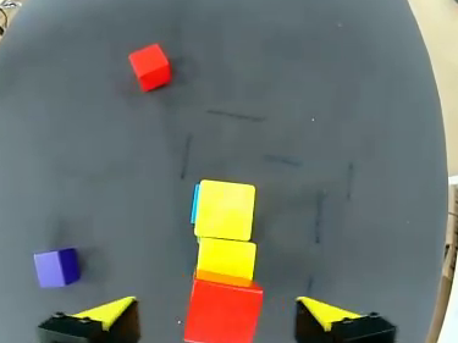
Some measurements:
Would pushing the red cube at x=149, y=60 away from the purple cube at x=56, y=266 send it rightward in this image? yes
If pixel rows were numbered from the bottom of the photo upward, which of the purple cube at x=56, y=266 or the red cube at x=149, y=60 would sit on a higher-numbered row? the red cube
If a divider is placed between the red cube at x=149, y=60 and the yellow cube at x=225, y=206, on which side of it in the image does the red cube at x=149, y=60 end up, left or right? left
Would a line sliding down from the top of the photo reach the yellow cube at x=225, y=206 before the purple cube at x=56, y=266? yes
Reading this image like a line of Arabic text, which would you reach first, the purple cube at x=56, y=266 or the yellow cube at x=225, y=206? the yellow cube
